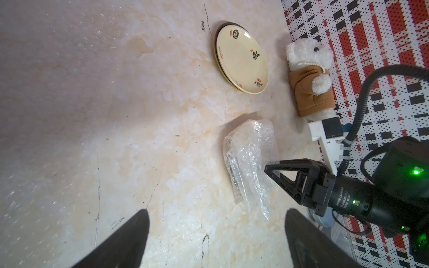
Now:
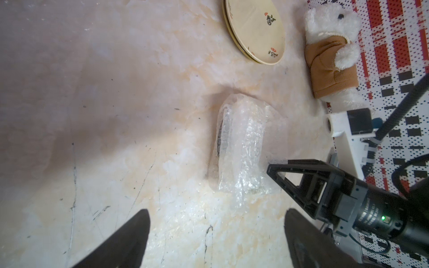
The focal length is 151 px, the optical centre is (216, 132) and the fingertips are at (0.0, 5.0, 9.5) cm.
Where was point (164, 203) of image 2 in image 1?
[167, 215]
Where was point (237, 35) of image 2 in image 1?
[226, 72]
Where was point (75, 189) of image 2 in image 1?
[99, 204]
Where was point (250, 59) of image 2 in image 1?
[238, 89]
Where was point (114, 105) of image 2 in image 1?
[129, 136]
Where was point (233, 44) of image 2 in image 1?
[224, 78]
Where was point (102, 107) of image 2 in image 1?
[120, 139]
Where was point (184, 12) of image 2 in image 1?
[183, 57]
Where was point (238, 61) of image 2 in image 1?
[228, 92]
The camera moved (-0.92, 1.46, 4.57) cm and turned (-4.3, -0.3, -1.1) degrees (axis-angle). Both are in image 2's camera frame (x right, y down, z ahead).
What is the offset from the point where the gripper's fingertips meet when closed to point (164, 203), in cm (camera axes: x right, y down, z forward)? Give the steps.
In image 1: (167, 215)
Lens distortion: small
Corrected for the turn = (167, 215) rotated by (4.3, 0.3, 1.1) degrees = (168, 200)
Disparity in x = 168 - 164 = 4 px, too small to triangulate
Estimated depth: about 18.1 cm
Right of the camera: about -6.2 cm
Down from the camera: about 8.0 cm
From the fingertips = (right, down, depth) - fingertips = (-6.2, 8.0, 18.1) - (0.0, 5.0, 9.5) = (-6.2, 3.0, 8.6) cm
If I closed now, would that point be between the fingertips? no
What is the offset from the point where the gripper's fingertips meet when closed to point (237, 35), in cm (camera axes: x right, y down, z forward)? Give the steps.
In image 1: (226, 72)
Lens distortion: small
Corrected for the turn = (226, 72) rotated by (4.3, 0.3, 1.1) degrees = (228, 59)
Disparity in y = 59 - 35 = 24 px
Pixels from centre = 59 - 132 = -73 px
Depth = (focal length * move down - pixels from centre * move ahead) / disparity = (151 * 1.46 - (-73) * 4.57) / 24 = (220.46 - (-333.61)) / 24 = 554.07 / 24 = 23.1 cm
Right of the camera: about 3.3 cm
Down from the camera: about -14.0 cm
From the fingertips = (right, down, depth) - fingertips = (3.3, -14.0, 23.1) - (0.0, 5.0, 9.5) = (3.3, -19.0, 13.6) cm
If I closed now, would that point be between the fingertips? no
